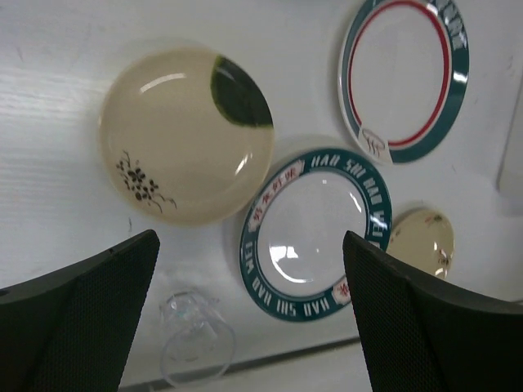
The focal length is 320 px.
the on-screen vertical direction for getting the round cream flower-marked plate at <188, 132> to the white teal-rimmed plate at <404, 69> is up
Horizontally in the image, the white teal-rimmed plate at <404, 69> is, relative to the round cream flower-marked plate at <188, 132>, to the right.
